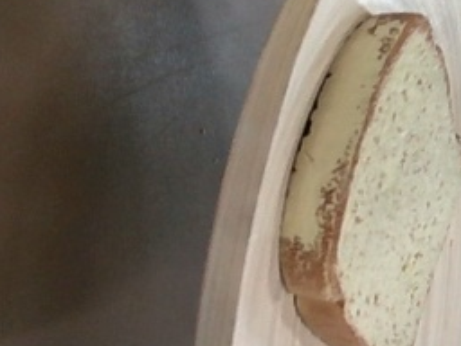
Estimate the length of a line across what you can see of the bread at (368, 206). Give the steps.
True size ≈ 9.6 cm
Opposite edges: (326, 343), (426, 20)
Size in the image = √((426 − 326)² + (343 − 20)²) = 338 px
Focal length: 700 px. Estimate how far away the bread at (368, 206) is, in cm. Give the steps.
Depth = focal length × true size ÷ size in the image = 700 × 9.6 ÷ 338 = 19.9 cm
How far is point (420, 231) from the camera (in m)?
0.234
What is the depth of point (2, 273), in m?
0.202
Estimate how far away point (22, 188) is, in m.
0.204
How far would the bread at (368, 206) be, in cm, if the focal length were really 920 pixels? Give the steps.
Depth = focal length × true size ÷ size in the image = 920 × 9.6 ÷ 338 = 26.1 cm
